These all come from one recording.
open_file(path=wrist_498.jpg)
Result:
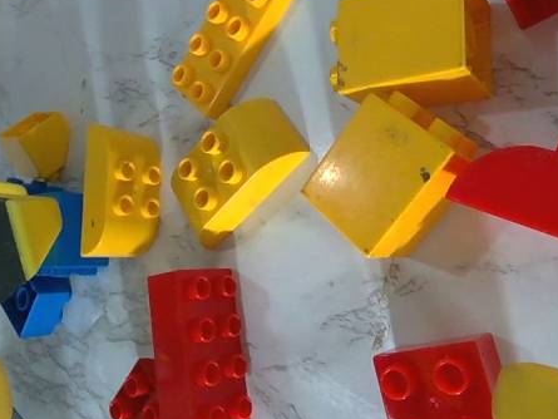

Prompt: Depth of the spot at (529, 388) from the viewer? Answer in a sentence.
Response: That's 8.6 centimeters.

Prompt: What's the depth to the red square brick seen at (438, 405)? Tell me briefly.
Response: 14.1 centimeters from the camera.

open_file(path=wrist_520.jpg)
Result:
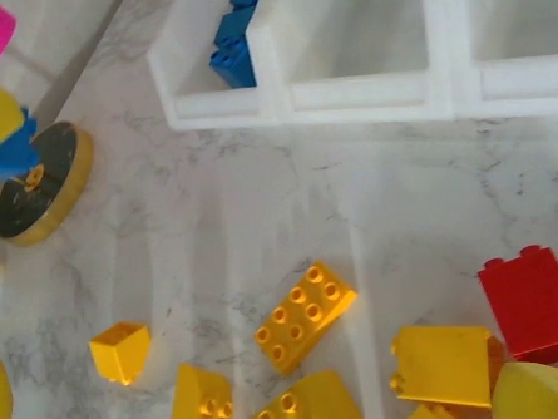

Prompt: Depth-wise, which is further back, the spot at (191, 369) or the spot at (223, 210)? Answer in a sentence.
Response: I think the spot at (223, 210).

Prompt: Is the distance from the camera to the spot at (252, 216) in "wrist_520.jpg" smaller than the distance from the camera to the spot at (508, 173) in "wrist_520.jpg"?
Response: no

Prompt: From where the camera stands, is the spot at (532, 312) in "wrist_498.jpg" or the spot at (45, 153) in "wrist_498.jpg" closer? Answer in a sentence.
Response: The spot at (532, 312) in "wrist_498.jpg" is nearer the lens.

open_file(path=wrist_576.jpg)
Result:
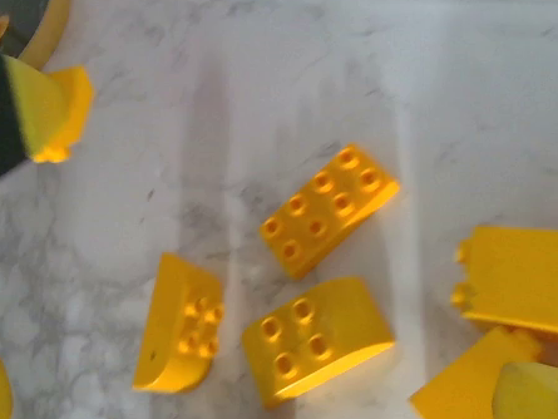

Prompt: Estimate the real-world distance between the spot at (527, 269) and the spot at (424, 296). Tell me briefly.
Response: Close to 5.0 centimeters.

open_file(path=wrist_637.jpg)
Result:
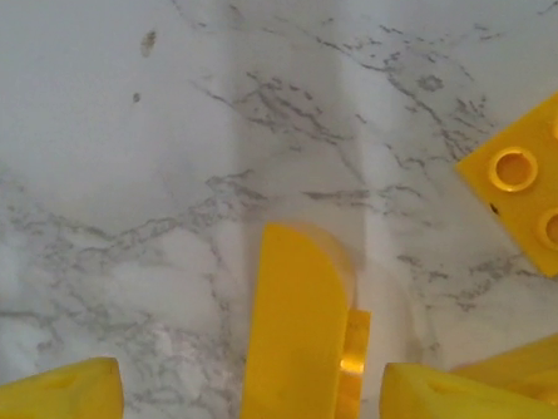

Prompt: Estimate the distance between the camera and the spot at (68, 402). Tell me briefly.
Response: 7.1 centimeters, roughly.

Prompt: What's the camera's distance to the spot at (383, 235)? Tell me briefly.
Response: Roughly 12.7 centimeters.

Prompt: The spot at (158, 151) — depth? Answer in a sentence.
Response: It's roughly 13.9 centimeters from the lens.

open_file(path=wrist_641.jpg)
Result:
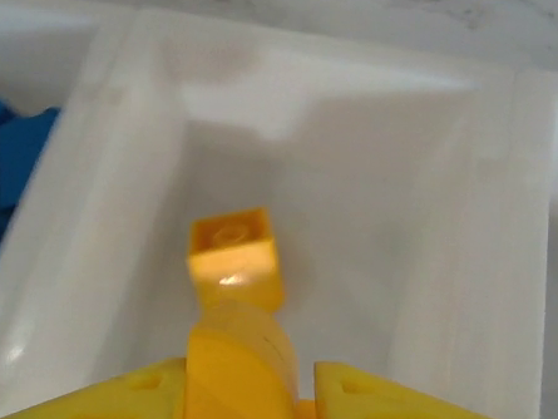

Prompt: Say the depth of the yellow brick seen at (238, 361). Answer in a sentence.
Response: It's about 8.3 centimeters away.

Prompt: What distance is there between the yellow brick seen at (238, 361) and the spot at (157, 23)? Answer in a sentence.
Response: They're about 11.9 centimeters apart.

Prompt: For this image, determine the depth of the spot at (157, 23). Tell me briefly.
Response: 15.7 centimeters or so.

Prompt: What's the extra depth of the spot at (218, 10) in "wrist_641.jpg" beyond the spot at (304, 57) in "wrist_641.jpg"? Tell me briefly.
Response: Roughly 10.4 centimeters.

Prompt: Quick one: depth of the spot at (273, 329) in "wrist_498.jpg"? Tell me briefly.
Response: Looks like 19.9 centimeters.

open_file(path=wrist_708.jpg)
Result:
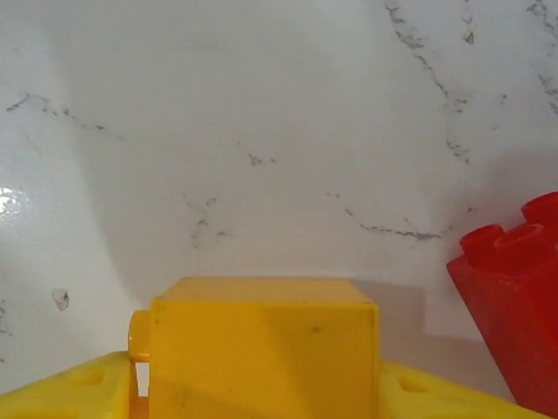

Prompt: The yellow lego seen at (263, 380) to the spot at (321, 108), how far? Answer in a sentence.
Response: They're about 6.5 centimeters apart.

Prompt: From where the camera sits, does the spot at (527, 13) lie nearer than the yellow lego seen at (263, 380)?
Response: no

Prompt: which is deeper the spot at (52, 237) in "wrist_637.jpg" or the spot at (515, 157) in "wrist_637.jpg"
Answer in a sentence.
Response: That would be the spot at (52, 237) in "wrist_637.jpg".

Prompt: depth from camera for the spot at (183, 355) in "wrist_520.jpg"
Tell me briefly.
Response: Somewhere near 34.3 centimeters.

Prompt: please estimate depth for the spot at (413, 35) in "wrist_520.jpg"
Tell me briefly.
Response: Somewhere near 34.6 centimeters.

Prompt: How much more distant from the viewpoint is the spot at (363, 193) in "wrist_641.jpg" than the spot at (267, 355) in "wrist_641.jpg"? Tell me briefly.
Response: Roughly 12.7 centimeters farther from the camera.

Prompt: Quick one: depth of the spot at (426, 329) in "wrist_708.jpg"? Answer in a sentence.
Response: The camera is 11.8 centimeters from the spot at (426, 329) in "wrist_708.jpg".

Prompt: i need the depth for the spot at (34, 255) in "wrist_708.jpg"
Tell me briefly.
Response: Approximately 11.4 centimeters.

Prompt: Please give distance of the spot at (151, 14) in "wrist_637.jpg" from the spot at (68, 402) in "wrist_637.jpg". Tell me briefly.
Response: 10.9 centimeters

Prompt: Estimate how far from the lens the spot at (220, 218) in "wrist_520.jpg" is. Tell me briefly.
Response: 38.1 centimeters from the camera.

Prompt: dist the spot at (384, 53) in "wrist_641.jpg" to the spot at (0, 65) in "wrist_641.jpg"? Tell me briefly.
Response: Roughly 15.7 centimeters.

